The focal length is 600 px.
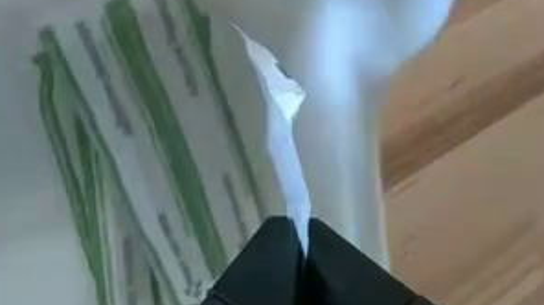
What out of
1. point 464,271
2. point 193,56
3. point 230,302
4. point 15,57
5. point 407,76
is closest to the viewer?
point 230,302

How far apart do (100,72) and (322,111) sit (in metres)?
0.07

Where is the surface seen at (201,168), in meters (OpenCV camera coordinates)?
(-0.020, 0.004, 0.169)

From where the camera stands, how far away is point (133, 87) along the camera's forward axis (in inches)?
6.08

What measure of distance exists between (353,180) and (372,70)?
0.120 feet

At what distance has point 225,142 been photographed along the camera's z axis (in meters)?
0.17

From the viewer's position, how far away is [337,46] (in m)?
0.18

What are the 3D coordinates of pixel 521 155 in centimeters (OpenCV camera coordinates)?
(10.2, 0.1, 24.8)

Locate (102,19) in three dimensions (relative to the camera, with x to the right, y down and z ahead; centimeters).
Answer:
(-4.3, -3.3, 14.7)

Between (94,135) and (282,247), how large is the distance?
8.0 centimetres

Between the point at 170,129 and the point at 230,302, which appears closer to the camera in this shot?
the point at 230,302

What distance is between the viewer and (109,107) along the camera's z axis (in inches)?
6.02

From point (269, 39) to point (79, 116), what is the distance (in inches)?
2.27

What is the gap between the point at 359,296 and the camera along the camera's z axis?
0.07 metres

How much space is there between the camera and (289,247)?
0.09 meters

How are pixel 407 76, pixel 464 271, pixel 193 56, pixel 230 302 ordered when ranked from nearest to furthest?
pixel 230 302
pixel 193 56
pixel 407 76
pixel 464 271

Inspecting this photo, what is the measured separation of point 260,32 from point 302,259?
0.312 ft

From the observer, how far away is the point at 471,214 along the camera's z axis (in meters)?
0.24

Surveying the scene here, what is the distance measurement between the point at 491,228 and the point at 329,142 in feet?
0.34

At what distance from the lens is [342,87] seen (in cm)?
18.8

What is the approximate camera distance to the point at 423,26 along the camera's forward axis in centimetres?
20.1

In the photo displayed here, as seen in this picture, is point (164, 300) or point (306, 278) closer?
point (306, 278)
